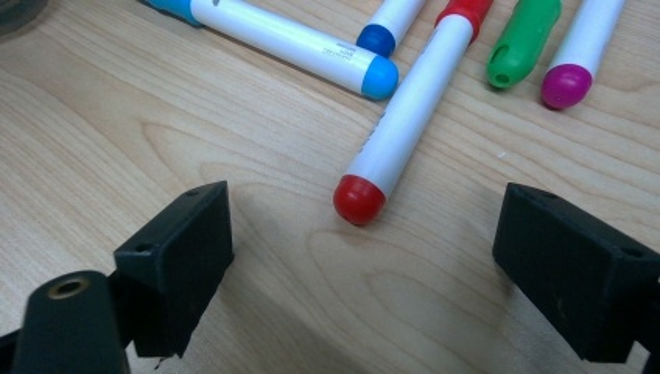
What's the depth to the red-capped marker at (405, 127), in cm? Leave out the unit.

10.8

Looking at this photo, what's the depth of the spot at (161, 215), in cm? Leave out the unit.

7.0

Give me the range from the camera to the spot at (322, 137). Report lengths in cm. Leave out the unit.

12.1

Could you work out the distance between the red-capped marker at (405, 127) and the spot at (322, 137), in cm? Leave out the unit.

3.0

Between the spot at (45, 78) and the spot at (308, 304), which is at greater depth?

spot at (45, 78)

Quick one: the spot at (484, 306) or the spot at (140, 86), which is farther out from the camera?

spot at (140, 86)

